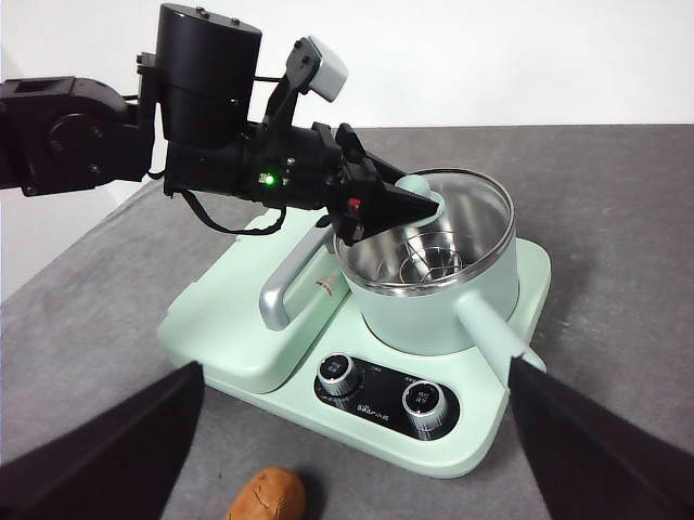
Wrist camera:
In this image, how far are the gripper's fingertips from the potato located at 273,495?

0.316 metres in a straight line.

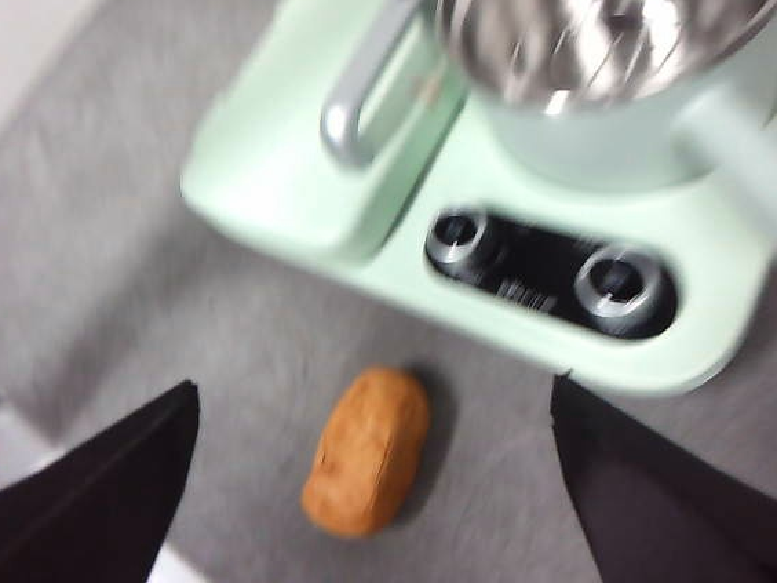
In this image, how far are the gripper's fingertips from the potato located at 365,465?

0.221 metres in a straight line.

